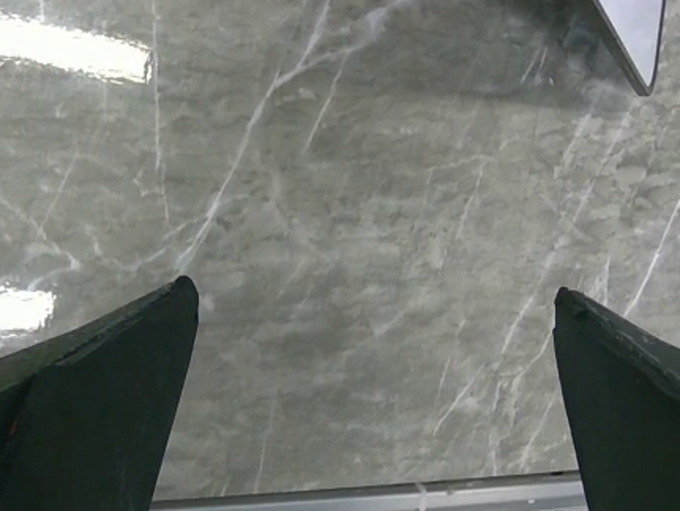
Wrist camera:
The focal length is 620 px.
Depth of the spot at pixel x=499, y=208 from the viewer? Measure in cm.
37.0 cm.
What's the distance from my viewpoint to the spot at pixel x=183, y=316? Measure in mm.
146 mm.
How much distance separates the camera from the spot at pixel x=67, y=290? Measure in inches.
11.9 in.
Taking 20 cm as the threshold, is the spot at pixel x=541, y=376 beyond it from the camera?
Yes.
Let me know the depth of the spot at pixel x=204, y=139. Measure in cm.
31.0 cm.
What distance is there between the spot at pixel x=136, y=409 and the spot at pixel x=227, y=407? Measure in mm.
220 mm.
